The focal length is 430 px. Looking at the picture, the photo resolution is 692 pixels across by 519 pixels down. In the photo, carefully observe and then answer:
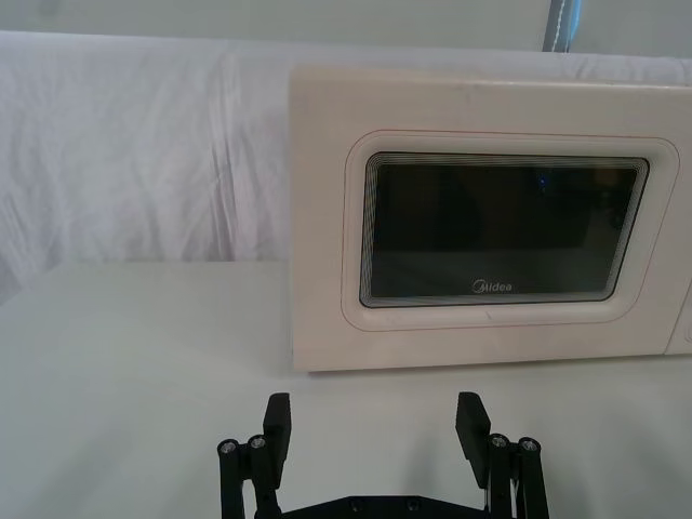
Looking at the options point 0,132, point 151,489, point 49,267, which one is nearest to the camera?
point 151,489

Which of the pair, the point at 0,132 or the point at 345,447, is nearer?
the point at 345,447

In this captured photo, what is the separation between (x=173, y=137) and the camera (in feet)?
2.049

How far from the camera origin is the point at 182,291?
0.547 metres

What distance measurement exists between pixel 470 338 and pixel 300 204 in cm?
19.3

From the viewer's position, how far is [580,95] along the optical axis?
302 mm

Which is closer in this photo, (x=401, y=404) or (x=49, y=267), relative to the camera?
(x=401, y=404)

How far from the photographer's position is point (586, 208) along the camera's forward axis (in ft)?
1.138

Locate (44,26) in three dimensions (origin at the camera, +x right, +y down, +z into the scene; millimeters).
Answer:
(-545, -420, 763)

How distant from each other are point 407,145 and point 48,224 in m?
0.614

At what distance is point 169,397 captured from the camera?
0.367 metres

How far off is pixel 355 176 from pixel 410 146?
0.044 meters

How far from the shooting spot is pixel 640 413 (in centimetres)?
35.3

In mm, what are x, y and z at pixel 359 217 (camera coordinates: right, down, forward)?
(8, -31, 318)

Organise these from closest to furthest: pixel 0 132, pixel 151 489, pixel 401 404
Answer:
pixel 151 489
pixel 401 404
pixel 0 132

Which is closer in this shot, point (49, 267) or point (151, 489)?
point (151, 489)

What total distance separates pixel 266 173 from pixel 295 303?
0.372 metres

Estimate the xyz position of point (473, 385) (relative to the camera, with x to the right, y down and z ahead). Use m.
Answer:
(0.111, 0.112, 0.380)

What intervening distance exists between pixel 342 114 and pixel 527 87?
0.130m

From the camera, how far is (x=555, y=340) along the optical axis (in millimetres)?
391

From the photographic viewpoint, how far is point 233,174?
655 mm

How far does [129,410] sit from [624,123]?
448 millimetres

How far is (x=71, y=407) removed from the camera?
35.2 centimetres
